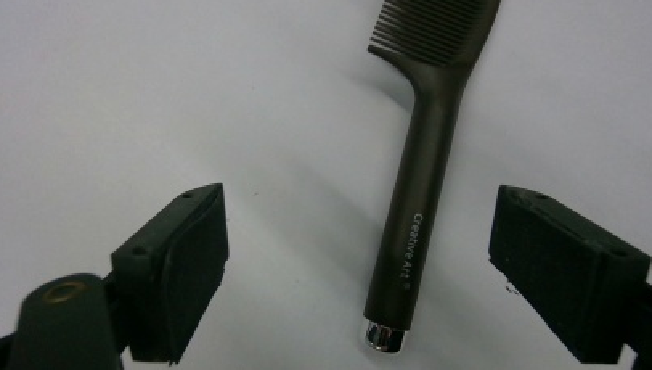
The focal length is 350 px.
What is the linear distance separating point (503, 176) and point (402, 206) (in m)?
0.049

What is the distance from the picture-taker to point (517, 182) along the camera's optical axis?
5.95 inches

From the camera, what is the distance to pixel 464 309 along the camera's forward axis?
0.147 m

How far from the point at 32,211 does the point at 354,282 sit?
0.156 meters

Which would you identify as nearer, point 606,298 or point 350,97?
point 606,298

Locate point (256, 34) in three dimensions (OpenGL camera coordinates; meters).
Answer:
(-0.034, 0.073, -0.169)

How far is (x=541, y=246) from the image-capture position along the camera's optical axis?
80 mm

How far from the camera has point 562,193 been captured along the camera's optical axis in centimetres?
14.9

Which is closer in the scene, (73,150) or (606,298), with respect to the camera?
(606,298)

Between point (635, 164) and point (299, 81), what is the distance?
0.500 ft

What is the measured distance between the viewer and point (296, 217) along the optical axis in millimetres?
157

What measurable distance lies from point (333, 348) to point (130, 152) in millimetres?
130

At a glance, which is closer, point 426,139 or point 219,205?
point 219,205

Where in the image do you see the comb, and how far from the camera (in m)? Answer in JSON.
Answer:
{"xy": [424, 135], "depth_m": 0.146}

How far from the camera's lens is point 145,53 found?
0.566 feet

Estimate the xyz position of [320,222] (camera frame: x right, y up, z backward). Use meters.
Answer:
(-0.002, -0.017, -0.156)

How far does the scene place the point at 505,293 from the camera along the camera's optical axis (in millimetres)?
146

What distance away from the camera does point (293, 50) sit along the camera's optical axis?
0.166m
